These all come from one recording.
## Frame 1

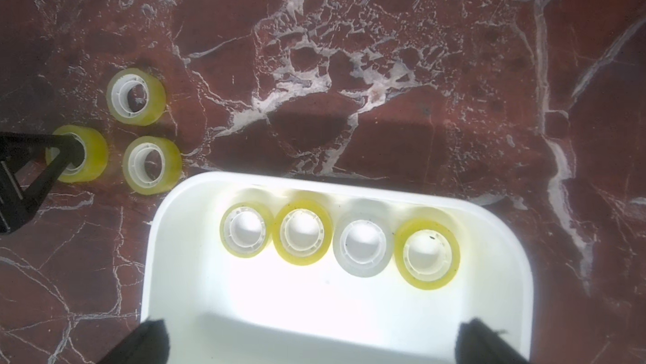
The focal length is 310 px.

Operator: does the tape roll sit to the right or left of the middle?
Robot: left
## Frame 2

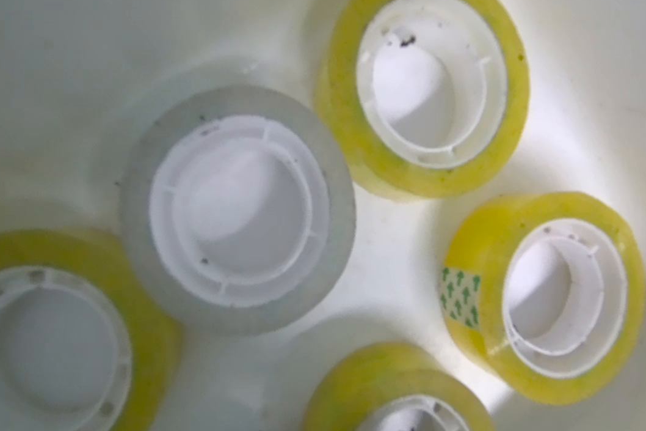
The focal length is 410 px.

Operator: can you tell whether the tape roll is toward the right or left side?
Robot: right
